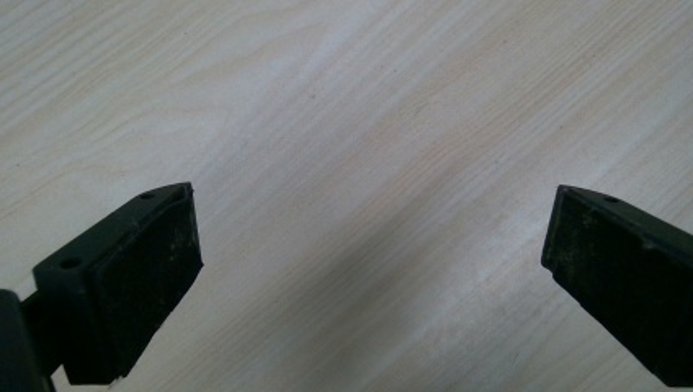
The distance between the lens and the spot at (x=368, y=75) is 160 millimetres.
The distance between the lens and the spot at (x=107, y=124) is 157 millimetres.
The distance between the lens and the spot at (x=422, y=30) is 163 millimetres.
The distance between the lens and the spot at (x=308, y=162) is 155 millimetres.
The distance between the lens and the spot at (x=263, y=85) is 159 millimetres.
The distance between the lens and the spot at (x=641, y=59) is 161 millimetres.
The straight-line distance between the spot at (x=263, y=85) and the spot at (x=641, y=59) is 173 millimetres.
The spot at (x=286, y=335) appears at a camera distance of 146 millimetres.
